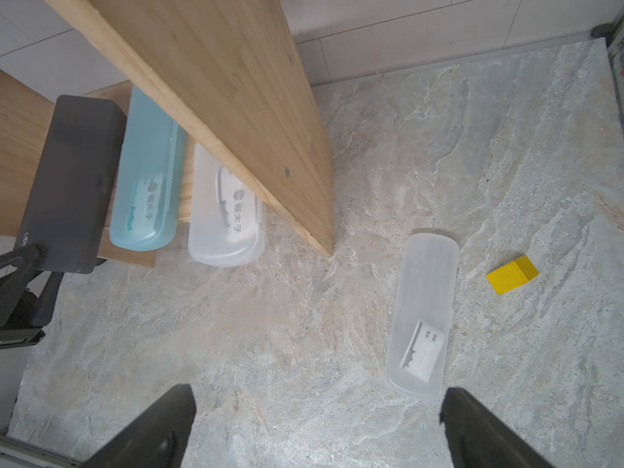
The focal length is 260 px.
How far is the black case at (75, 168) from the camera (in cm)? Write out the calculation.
Actual size ≈ 19.7 cm
Edge pixels: (51, 271), (92, 98)
Size in the image = √((92 − 51)² + (271 − 98)²) = 178 px
Distance from the camera = focal length × actual size / size in the image = 260 × 19.7 / 178 = 28.8 cm
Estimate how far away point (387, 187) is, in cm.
44.7
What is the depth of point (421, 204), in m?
0.425
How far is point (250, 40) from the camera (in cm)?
19.9
